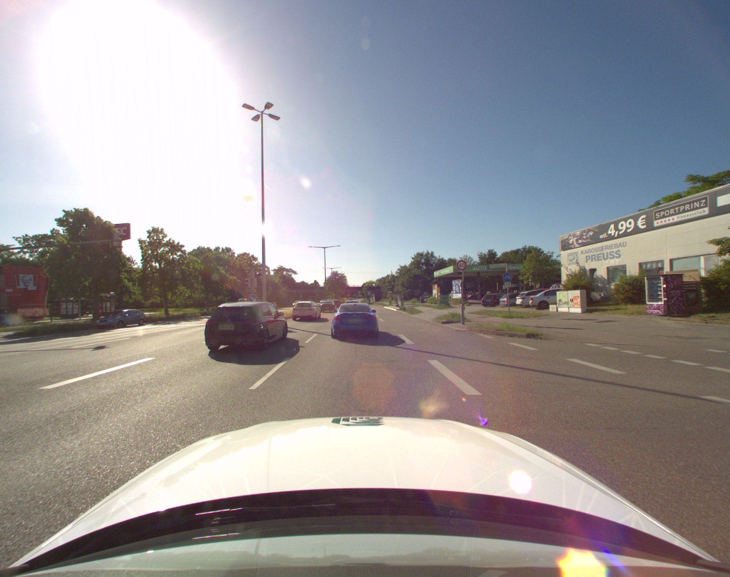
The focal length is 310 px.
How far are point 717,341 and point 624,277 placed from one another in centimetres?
1217

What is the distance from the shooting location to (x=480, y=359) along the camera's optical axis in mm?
7918

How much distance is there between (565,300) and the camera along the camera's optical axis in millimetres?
21592

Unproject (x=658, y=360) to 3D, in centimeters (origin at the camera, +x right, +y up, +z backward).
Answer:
(678, -166, -754)

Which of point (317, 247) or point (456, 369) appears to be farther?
point (317, 247)

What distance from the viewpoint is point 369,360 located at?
7.94 m

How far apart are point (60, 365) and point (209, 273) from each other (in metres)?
47.8

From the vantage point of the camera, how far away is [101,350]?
10278 millimetres

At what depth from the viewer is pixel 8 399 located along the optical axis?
479 centimetres

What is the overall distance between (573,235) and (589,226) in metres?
2.19

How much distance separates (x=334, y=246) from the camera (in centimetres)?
6241

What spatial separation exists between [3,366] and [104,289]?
27.3 metres

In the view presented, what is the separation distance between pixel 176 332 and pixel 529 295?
26811 millimetres

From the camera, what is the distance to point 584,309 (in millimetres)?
20040

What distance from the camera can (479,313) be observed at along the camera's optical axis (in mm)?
25386

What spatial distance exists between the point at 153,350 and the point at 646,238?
28.6 m

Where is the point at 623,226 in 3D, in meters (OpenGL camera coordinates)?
(18.47, 4.33, -23.51)

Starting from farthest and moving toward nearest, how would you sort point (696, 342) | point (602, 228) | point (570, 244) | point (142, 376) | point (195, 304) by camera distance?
point (195, 304) > point (570, 244) > point (602, 228) > point (696, 342) > point (142, 376)

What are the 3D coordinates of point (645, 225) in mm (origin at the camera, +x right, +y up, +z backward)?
(18527, 4103, -21810)

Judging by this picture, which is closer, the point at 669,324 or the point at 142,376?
the point at 142,376

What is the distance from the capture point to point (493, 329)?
1405 cm

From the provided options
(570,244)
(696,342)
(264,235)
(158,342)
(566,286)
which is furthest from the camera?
(570,244)

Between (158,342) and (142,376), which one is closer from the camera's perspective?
(142,376)
